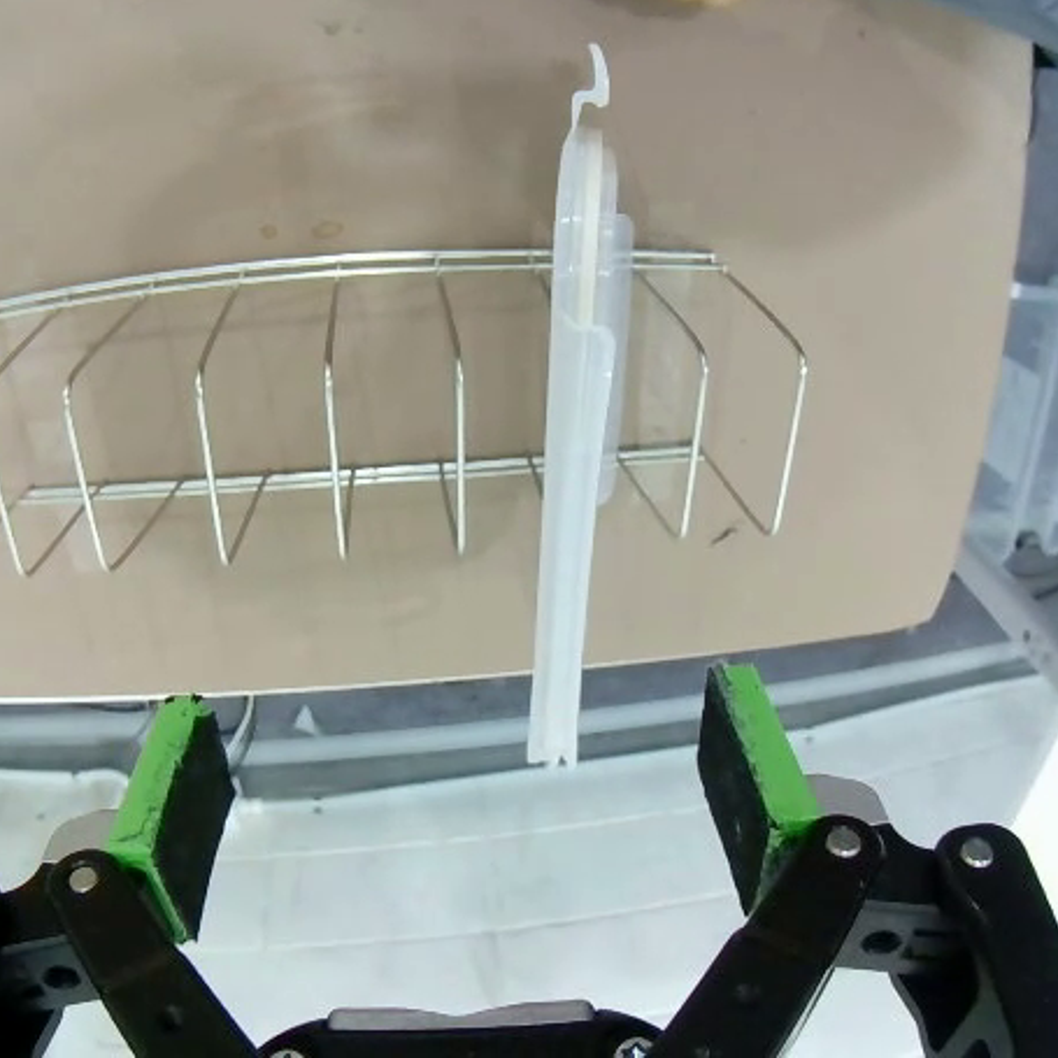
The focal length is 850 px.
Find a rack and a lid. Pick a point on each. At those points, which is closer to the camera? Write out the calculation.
Rack: pixel (340, 419), depth ≈ 34.3 cm
Lid: pixel (577, 429), depth ≈ 19.1 cm
Depths: 19.1 < 34.3
Closer to the camera: lid
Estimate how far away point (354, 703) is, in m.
1.641
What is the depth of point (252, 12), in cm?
26.6
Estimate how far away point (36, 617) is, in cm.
37.5
